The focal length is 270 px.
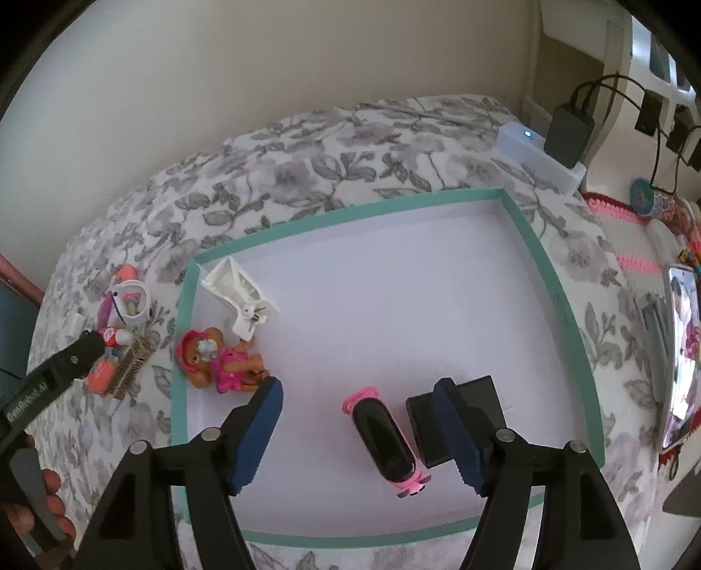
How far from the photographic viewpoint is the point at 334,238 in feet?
0.73

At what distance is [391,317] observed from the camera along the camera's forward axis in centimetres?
18.8

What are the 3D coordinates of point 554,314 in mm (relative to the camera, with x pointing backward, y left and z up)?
(-158, -144, -4)

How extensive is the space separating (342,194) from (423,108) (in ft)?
0.75

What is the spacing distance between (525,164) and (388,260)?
221 mm

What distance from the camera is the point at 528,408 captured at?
144 mm

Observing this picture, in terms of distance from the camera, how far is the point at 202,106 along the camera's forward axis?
331mm

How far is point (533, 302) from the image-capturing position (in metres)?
0.17

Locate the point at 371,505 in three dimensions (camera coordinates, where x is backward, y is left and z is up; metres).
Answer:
(-0.138, -0.010, -0.124)

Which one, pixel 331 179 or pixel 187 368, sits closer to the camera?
pixel 187 368

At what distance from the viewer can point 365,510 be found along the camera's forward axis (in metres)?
0.14

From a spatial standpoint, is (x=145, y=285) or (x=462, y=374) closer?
(x=462, y=374)

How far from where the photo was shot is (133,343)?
0.23m

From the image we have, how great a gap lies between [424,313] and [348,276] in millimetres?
65

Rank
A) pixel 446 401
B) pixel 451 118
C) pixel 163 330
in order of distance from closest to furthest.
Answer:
pixel 446 401 < pixel 163 330 < pixel 451 118

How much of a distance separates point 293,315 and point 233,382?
6.9 centimetres

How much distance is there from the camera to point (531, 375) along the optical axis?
0.15m

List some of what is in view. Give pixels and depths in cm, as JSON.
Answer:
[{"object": "white clip", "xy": [239, 292], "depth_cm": 16.8}, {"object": "black box", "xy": [478, 397], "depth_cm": 13.2}, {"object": "tray", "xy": [541, 263], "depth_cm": 16.4}, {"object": "black capsule", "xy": [388, 443], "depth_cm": 12.0}]
